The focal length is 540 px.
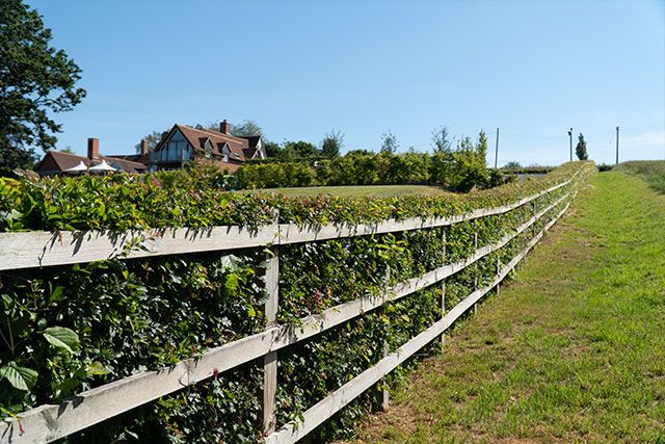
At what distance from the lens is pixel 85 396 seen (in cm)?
207

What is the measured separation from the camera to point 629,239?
1349cm

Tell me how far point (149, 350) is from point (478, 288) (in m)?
6.57

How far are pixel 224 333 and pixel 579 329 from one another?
5.35m

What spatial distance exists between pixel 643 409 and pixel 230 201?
3.89m

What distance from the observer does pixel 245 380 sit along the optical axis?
322 cm

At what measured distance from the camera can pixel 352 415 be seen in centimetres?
448

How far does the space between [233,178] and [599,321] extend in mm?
5184

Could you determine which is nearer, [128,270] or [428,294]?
[128,270]

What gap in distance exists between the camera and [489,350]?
6430 millimetres

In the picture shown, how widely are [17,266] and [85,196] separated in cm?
48

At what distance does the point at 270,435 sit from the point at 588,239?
13440 mm

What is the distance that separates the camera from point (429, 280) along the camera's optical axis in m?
5.97

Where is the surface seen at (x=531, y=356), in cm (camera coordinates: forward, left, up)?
(608, -222, -150)

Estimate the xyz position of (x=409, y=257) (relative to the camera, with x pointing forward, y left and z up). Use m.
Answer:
(5.58, -0.79, -0.36)

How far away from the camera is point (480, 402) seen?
495cm

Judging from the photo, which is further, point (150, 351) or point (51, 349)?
point (150, 351)

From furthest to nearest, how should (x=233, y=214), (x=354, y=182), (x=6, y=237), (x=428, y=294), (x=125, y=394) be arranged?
(x=354, y=182) > (x=428, y=294) > (x=233, y=214) > (x=125, y=394) > (x=6, y=237)

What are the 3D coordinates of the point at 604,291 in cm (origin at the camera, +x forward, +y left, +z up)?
(858, -428, -110)

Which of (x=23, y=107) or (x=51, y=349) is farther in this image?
(x=23, y=107)

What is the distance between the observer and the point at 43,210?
203 cm

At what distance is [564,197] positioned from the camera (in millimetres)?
20734

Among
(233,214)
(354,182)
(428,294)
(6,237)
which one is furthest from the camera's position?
(354,182)
